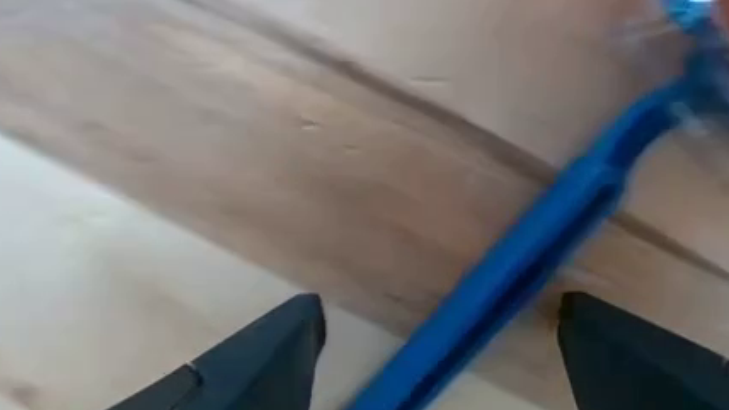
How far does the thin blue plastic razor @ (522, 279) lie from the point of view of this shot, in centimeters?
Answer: 9.7 centimeters
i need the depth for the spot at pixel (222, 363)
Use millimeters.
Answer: 75 millimeters
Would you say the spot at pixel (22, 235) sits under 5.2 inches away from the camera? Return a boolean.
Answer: true
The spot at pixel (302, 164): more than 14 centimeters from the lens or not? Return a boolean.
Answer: false
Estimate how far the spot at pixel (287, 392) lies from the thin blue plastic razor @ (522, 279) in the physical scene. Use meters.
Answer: 0.044 meters
